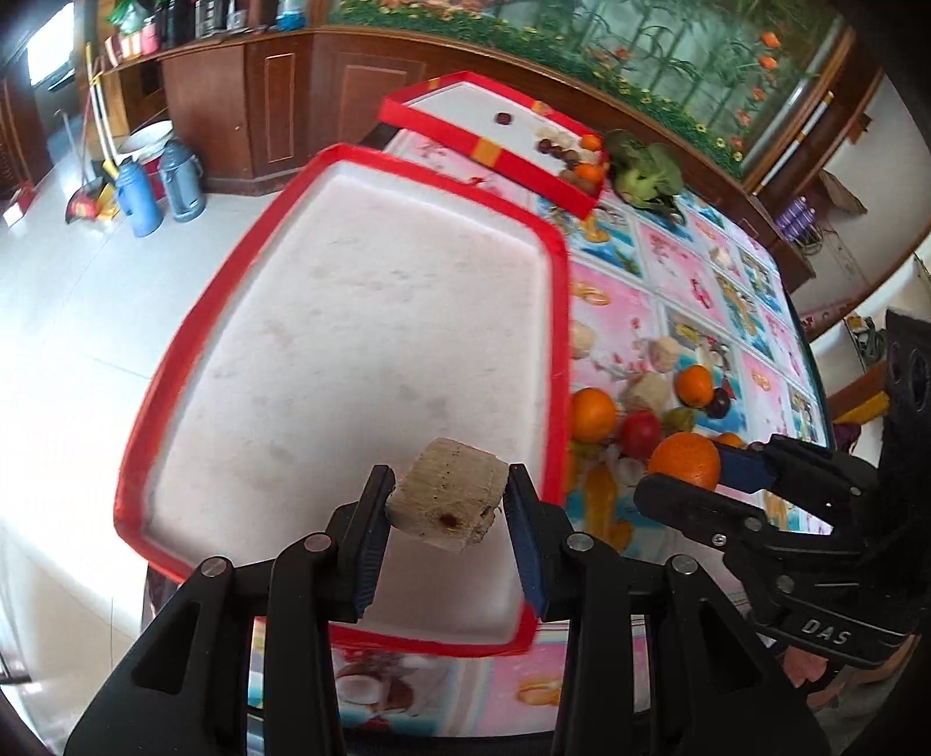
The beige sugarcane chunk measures 1.1 in across.
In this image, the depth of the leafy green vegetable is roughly 13.7 in.
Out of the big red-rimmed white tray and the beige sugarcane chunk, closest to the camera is the beige sugarcane chunk.
